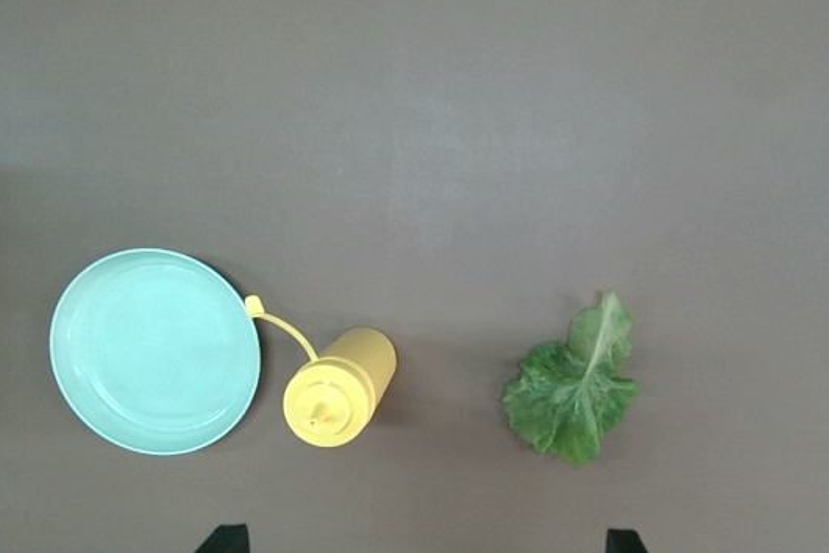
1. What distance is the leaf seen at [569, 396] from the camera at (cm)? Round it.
58 centimeters.
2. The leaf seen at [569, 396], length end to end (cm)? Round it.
15 centimeters.
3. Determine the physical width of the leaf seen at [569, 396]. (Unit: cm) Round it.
11 centimeters.
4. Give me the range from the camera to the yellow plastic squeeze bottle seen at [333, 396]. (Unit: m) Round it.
0.42 meters.
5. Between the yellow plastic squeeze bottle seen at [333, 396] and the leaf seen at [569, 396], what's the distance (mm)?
247 millimeters.
